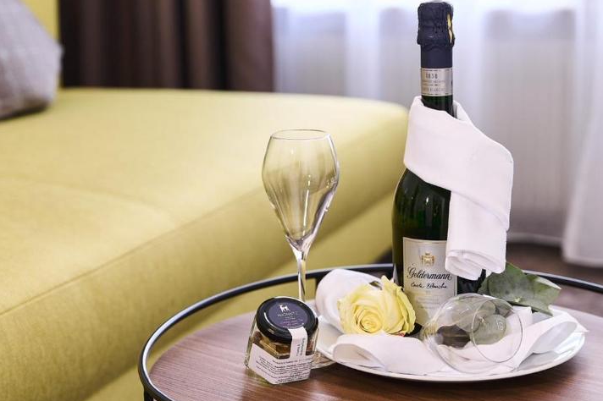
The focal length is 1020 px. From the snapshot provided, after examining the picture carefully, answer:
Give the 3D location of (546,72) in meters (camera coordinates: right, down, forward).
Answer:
(0.68, -0.35, 2.82)

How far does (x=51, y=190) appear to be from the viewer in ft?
5.22

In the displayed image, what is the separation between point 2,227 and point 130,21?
5.87 ft

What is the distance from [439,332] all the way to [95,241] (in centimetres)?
63

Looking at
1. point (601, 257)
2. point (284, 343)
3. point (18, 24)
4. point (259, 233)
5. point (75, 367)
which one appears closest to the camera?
point (284, 343)

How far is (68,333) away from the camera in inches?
50.2

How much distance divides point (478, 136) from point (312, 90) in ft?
7.13

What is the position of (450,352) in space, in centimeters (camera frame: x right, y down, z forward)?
(14, 14, 93)

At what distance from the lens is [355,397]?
3.02ft

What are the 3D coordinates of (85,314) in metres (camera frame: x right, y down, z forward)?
(-0.28, 0.15, 1.31)

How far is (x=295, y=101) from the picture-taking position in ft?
8.07

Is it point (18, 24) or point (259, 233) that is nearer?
point (259, 233)

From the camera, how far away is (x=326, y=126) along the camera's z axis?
218 cm

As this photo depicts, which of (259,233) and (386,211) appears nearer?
(259,233)

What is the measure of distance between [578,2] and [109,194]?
1.58 metres

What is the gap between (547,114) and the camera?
2845 mm

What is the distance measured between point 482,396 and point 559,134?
2.04 m

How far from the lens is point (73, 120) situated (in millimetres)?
2221

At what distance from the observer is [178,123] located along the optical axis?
218cm

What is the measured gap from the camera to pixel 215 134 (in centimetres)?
205

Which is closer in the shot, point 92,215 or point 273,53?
point 92,215

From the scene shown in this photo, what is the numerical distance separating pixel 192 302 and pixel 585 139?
1.54m

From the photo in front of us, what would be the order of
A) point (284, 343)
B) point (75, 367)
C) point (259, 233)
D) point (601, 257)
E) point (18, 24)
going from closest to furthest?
point (284, 343) → point (75, 367) → point (259, 233) → point (18, 24) → point (601, 257)
